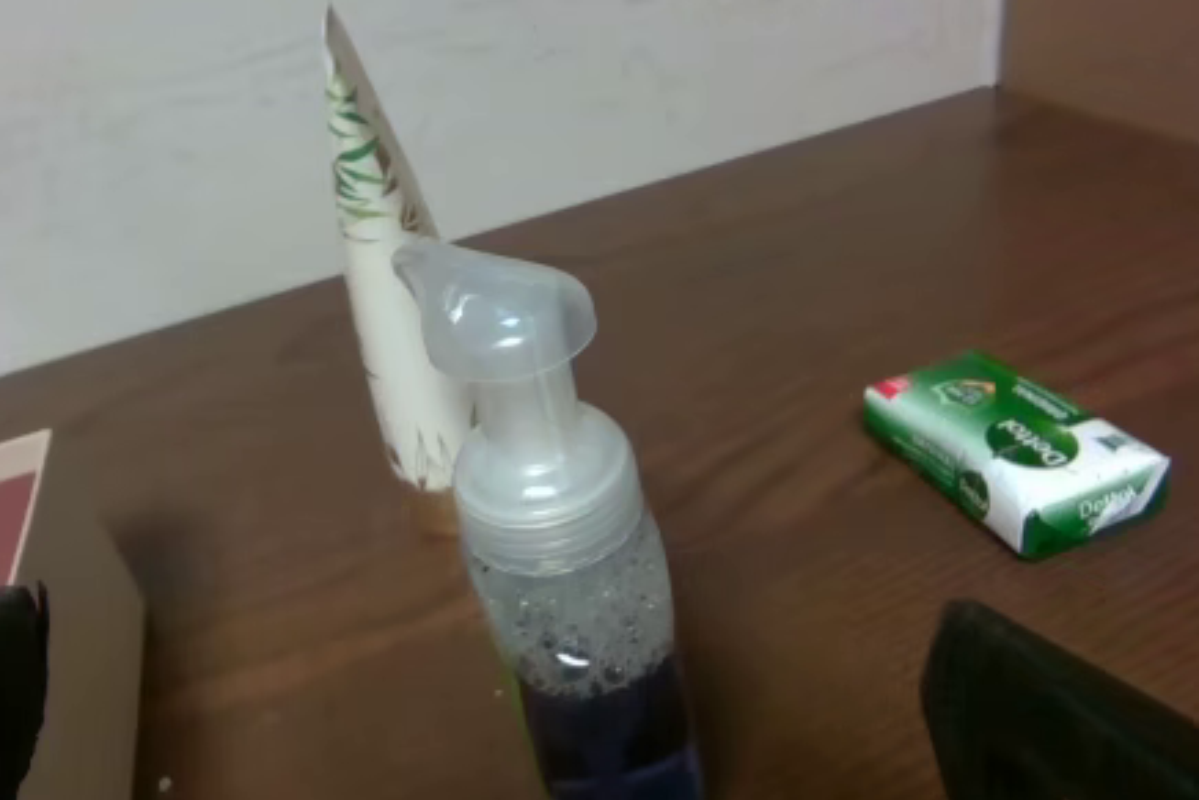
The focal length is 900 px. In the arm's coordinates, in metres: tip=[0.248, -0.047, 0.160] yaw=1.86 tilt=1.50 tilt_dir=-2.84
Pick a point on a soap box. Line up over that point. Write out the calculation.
Soap box: at (1035, 465)
Going straight down, the gripper lands: below the picture
Gap right in the picture ≈ 0.154 m
Gap up in the picture ≈ 0.176 m
Picture right, in the arm's axes = (cos(yaw), sin(yaw)) = (cos(1.86), sin(1.86)) = (-0.285, 0.958)
Picture up, in the arm's axes = (-sin(yaw), cos(yaw)) = (-0.958, -0.285)
Move = gap right × picture right + gap up × picture up = 0.154 × (-0.285, 0.958) + 0.176 × (-0.958, -0.285) = (-0.212, 0.097) m
Goal = tip + move = (0.248, -0.047) + (-0.212, 0.097) = (0.036, 0.050) m
Length of the move = √((-0.212)² + 0.097²) = 0.233 m
Lined up before the move (within 0.02 m)? 0.233 ≥ 0.02, so no
